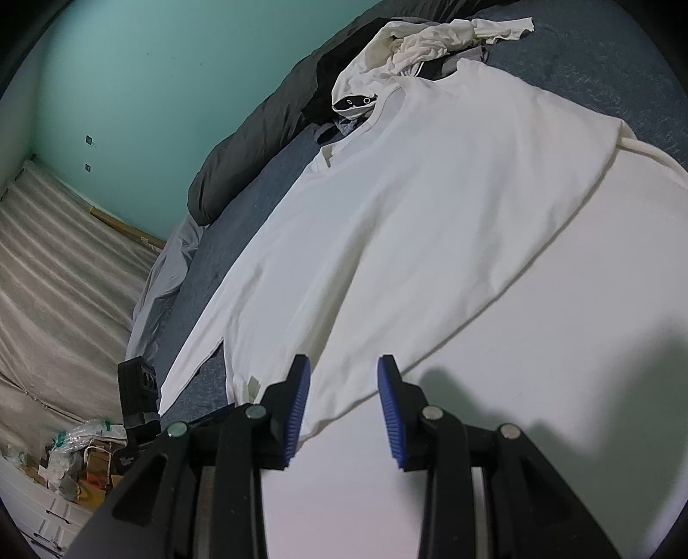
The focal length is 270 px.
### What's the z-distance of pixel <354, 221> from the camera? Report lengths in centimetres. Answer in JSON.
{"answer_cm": 22.6}

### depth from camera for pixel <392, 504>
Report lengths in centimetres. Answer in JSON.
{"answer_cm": 9.7}

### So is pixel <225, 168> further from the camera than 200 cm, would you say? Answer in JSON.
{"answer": false}

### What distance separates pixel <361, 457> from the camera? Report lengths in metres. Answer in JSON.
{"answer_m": 0.123}

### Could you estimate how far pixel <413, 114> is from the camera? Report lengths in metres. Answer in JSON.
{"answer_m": 0.248}

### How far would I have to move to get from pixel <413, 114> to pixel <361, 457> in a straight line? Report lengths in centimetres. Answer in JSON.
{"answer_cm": 33.1}

